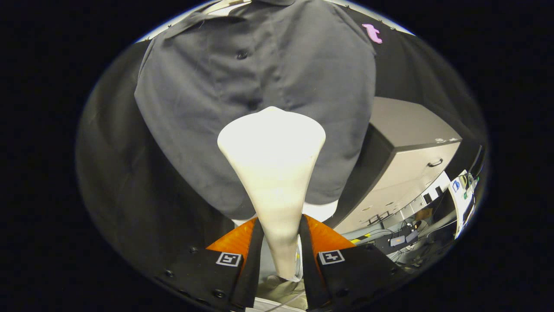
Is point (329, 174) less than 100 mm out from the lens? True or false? false
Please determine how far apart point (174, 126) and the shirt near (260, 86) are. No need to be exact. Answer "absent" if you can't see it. 164 mm
